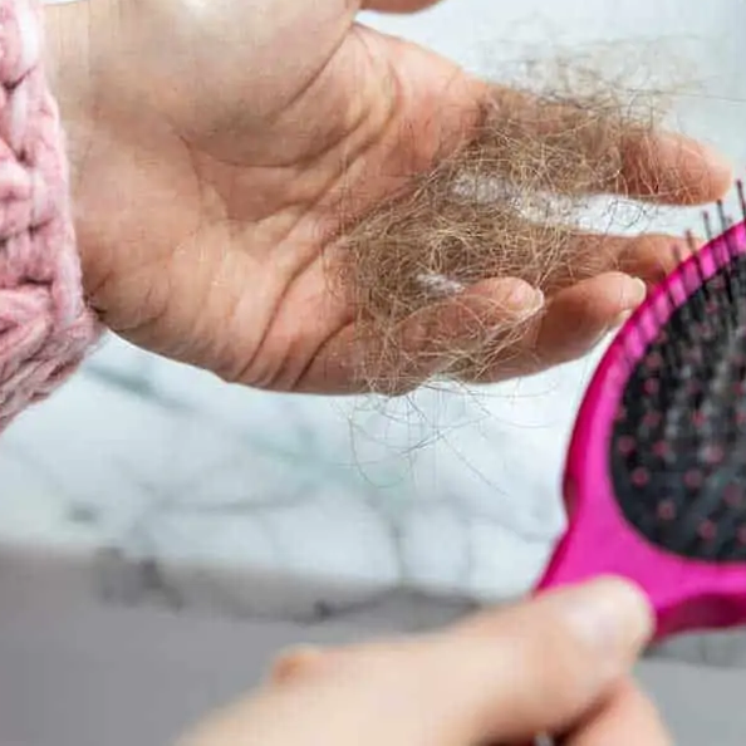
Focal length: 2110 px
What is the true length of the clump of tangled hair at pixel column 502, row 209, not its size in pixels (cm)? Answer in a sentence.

From one end to the other, the clump of tangled hair at pixel column 502, row 209 is roughly 9.2 cm.

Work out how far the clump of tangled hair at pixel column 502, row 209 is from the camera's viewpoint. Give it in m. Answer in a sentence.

In this image, the depth of the clump of tangled hair at pixel column 502, row 209 is roughly 0.474 m.

